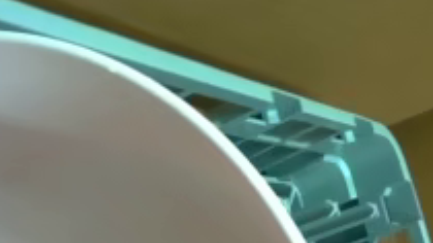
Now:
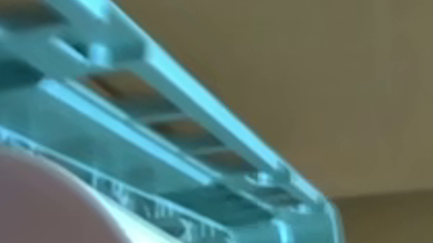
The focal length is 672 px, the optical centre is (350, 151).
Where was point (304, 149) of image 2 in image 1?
[343, 73]
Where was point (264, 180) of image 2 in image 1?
[274, 117]
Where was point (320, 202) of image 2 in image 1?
[364, 124]
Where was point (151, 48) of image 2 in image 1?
out of view
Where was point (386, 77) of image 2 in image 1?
out of view
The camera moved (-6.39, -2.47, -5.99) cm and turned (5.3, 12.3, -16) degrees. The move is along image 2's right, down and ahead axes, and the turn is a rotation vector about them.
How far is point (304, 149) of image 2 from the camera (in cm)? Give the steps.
Same point in image 1: (343, 73)
Lens distortion: small
Corrected for the turn = (343, 73) rotated by (-5.3, -12.3, 16) degrees = (212, 115)
Shift in x = 212 - 304 = -92 px
Pixels from centre = 212 - 350 = -138 px
Depth = (focal length · move right - pixels from centre · move ahead) / shift = (672 · (-6.39) - (-138) · (-5.99)) / (-92) = (-4294.08 - 826.62) / (-92) = -5120.7 / (-92) = 55.7 cm
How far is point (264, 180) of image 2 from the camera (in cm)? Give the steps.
Same point in image 1: (274, 117)
Lens distortion: small
Corrected for the turn = (274, 117) rotated by (-5.3, -12.3, 16) degrees = (128, 137)
Shift in x = 128 - 264 = -136 px
Pixels from centre = 128 - 350 = -222 px
Depth = (focal length · move right - pixels from centre · move ahead) / shift = (672 · (-6.39) - (-222) · (-5.99)) / (-136) = (-4294.08 - 1329.78) / (-136) = -5623.86 / (-136) = 41.4 cm
